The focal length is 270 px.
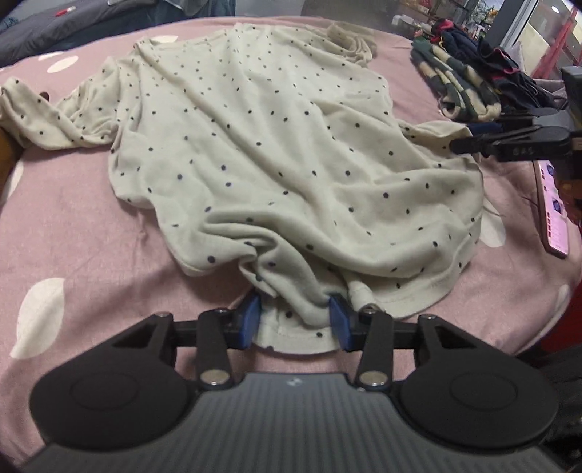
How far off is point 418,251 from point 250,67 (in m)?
0.280

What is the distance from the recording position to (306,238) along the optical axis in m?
0.141

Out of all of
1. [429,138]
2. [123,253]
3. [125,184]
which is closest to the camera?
[123,253]

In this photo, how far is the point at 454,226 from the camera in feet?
0.546

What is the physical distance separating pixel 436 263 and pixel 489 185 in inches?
7.20

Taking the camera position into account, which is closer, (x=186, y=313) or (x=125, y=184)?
(x=186, y=313)

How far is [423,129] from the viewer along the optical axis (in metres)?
0.235

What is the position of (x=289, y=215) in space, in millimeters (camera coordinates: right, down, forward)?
(-2, -10, 142)

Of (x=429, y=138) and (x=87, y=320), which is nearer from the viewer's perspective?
(x=87, y=320)

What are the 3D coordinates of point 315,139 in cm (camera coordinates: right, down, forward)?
(1.8, -7.6, 20.8)

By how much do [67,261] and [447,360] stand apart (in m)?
0.218

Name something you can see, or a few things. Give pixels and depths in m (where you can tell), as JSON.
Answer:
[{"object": "pink bedspread", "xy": [73, 225], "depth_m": 0.155}, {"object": "pink phone", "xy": [555, 218]}]

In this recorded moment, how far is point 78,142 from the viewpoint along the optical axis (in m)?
0.194

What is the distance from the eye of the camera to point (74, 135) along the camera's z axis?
0.191 m

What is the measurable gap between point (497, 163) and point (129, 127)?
437mm

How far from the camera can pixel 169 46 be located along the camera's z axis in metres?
0.326

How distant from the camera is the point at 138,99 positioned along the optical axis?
0.771 feet

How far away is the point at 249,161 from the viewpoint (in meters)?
0.200
